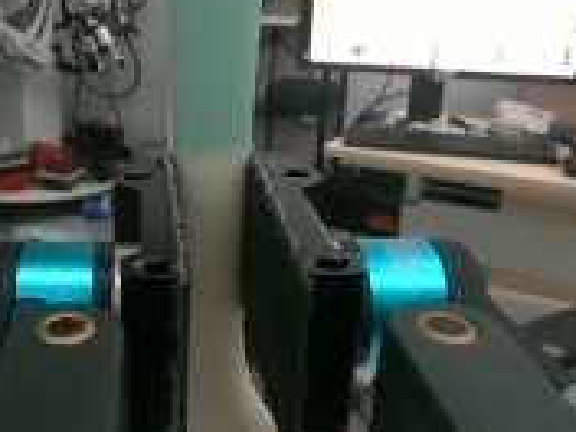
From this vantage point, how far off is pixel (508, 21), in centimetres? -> 165.8 centimetres
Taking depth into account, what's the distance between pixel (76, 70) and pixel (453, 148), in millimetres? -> 1806 millimetres
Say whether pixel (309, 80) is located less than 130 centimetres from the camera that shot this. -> No
